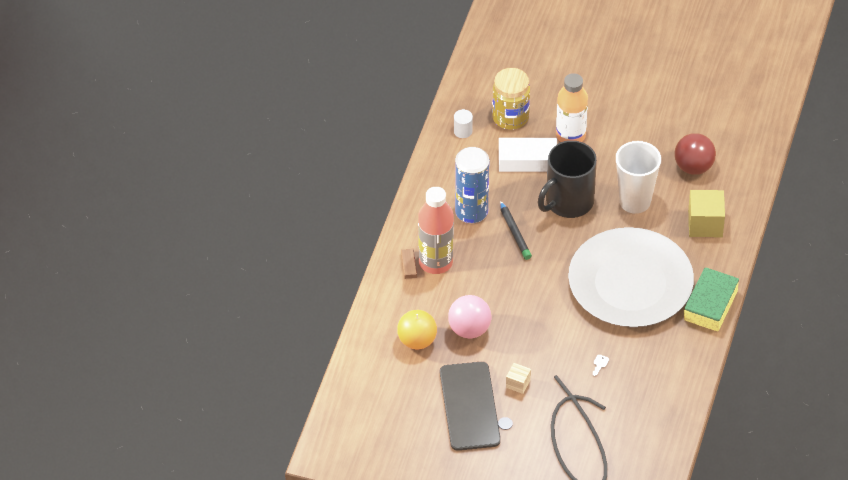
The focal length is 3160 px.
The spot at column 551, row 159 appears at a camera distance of 16.4 ft.
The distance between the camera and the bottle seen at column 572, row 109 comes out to 16.6 ft.
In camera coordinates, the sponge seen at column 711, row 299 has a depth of 16.1 ft.
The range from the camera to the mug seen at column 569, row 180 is 16.3 ft.
